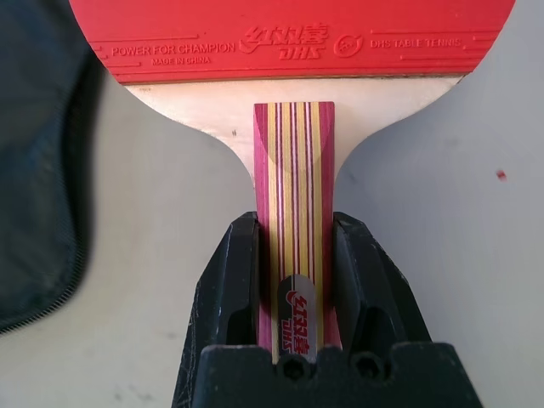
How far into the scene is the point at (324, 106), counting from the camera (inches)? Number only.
4.1
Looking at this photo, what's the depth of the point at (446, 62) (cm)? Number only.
10.2
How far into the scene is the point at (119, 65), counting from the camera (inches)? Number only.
4.1
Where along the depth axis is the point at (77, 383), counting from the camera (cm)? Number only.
16.1
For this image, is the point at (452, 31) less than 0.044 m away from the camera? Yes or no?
no
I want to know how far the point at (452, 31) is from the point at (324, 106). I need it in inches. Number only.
1.7
